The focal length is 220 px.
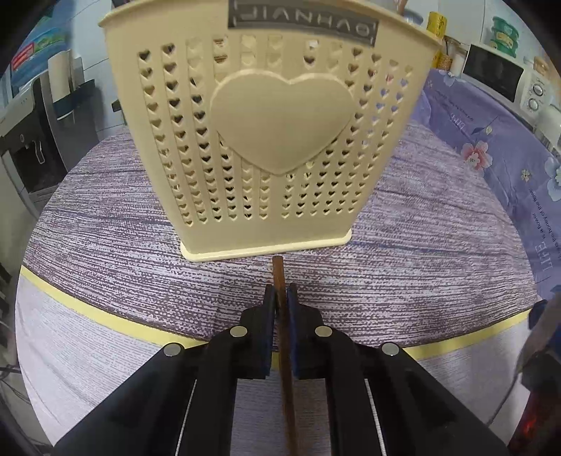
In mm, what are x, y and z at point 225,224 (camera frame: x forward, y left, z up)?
(125, 33, 7)

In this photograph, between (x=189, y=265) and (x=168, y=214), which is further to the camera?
(x=189, y=265)

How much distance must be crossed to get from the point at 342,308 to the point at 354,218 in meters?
0.063

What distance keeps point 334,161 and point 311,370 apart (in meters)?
0.093

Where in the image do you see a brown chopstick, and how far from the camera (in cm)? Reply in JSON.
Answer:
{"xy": [279, 277], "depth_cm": 13.6}

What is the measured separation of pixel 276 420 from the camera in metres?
0.086

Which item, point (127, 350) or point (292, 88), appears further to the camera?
point (127, 350)

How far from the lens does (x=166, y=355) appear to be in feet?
0.196

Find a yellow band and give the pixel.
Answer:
(105, 317)

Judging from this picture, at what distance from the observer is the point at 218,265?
14.4 cm

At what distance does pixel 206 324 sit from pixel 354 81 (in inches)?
5.78

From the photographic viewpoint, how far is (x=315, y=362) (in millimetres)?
65

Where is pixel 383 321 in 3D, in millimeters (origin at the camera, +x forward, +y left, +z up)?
(127, -70, -59)

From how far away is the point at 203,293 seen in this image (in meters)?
0.131

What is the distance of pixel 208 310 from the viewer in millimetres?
124

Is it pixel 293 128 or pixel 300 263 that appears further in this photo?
pixel 300 263

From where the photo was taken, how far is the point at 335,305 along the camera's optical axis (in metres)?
0.133

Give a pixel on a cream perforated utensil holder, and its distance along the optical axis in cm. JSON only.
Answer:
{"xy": [270, 140], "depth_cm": 8.3}

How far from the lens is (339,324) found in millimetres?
125

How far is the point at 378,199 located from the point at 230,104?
182 millimetres
